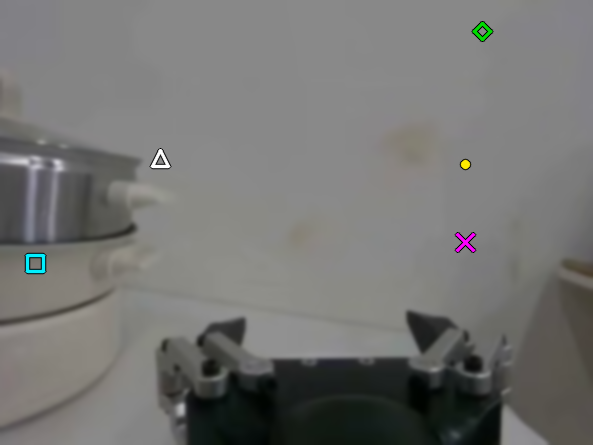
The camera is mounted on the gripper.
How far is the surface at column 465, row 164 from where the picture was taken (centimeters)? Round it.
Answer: 66 cm
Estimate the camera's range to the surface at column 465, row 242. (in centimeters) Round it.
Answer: 67 cm
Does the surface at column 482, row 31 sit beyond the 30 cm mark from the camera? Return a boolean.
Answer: True
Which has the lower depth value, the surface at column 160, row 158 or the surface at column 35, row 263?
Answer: The surface at column 35, row 263
